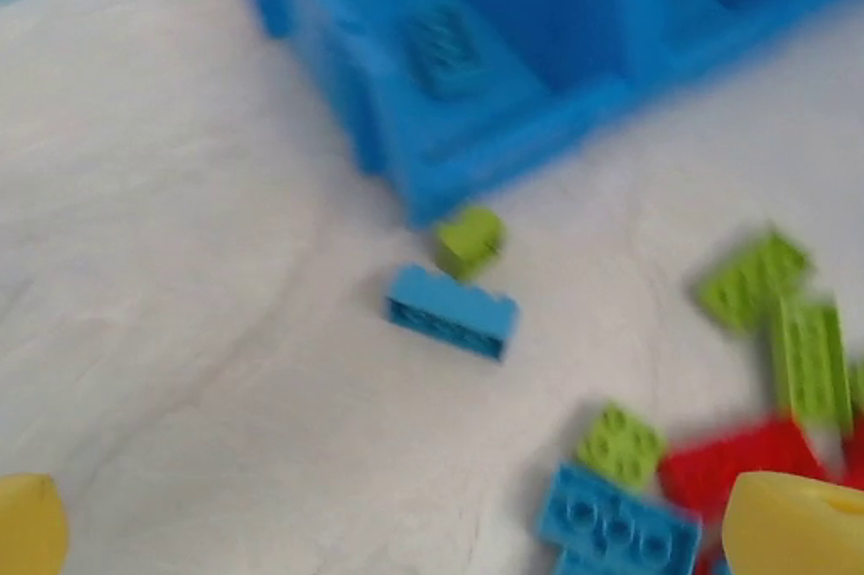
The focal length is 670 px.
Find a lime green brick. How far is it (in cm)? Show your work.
Position in the image: (805, 327)
Endpoints: (802, 300), (817, 422)
Size in pixels = sqrt((817 - 802)^2 + (422 - 300)^2) = 123 px
Real size ≈ 6.1 cm
Depth = focal length * real size / size in pixels = 670 * 6.1 / 123 = 33.2 cm
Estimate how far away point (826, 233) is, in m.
0.373
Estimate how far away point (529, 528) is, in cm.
30.1
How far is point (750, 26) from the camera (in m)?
0.379
